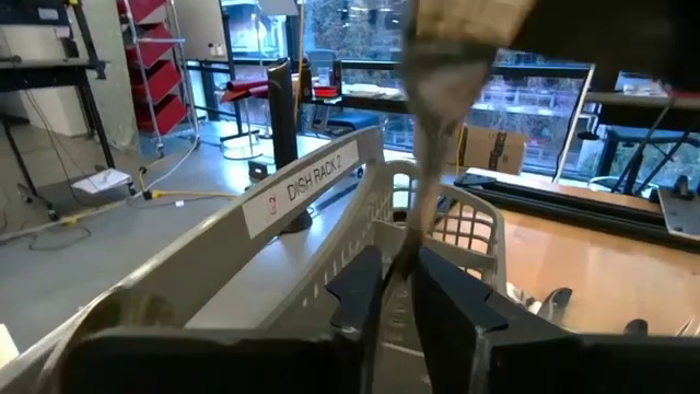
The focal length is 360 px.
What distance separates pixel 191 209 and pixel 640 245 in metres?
2.58

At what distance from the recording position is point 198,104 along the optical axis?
13.975ft

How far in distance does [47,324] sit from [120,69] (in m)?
2.45

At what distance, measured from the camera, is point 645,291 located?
1.264 feet

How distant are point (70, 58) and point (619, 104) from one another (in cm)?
286.4

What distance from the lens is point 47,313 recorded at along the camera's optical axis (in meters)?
1.57

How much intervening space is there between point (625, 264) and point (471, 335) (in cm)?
49.2

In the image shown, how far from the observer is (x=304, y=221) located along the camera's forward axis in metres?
2.29

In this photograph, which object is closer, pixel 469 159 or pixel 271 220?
pixel 271 220

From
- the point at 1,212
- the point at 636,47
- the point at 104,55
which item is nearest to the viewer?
the point at 636,47

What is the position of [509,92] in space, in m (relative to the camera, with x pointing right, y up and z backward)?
(1.320, 0.914, -2.988)

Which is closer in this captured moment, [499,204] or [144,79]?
[499,204]

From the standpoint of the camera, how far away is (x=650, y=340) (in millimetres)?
34

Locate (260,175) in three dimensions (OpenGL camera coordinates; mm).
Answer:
(-776, 208, -2978)

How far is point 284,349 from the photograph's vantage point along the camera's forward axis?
0.112 ft

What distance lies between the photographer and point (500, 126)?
3.08 meters

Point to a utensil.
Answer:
(429, 164)

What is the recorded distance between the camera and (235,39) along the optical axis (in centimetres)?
371.8
